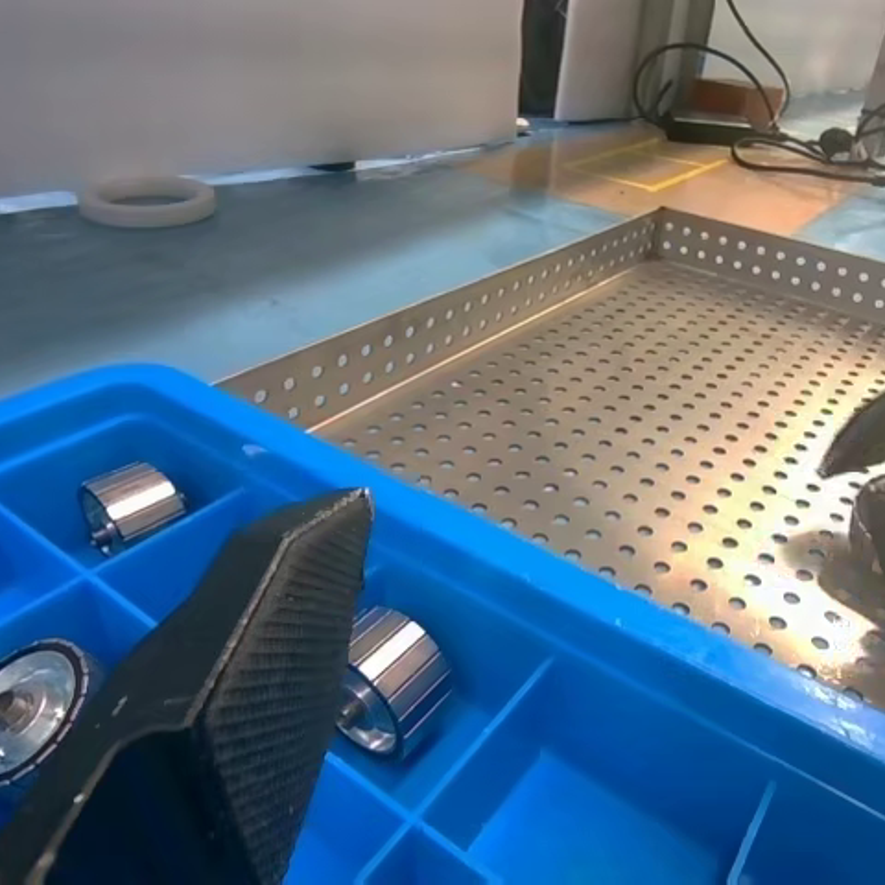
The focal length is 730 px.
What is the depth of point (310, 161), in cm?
66.9
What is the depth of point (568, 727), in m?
0.183
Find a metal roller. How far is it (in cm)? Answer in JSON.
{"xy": [397, 686], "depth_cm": 17.4}
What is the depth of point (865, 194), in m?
0.804
